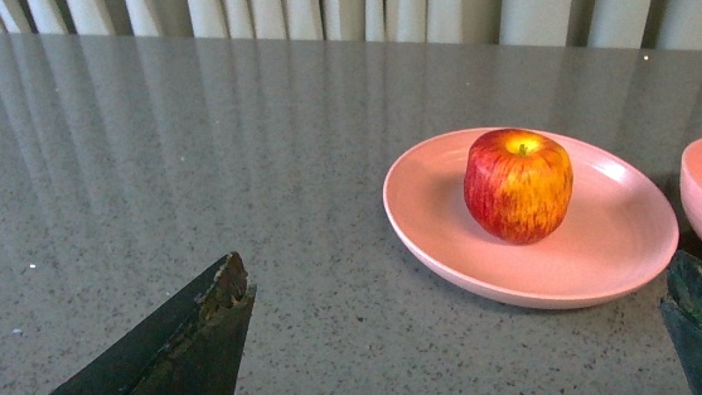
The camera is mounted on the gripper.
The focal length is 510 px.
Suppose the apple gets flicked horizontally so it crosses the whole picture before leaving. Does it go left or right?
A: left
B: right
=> A
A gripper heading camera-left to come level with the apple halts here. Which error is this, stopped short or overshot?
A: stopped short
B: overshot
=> B
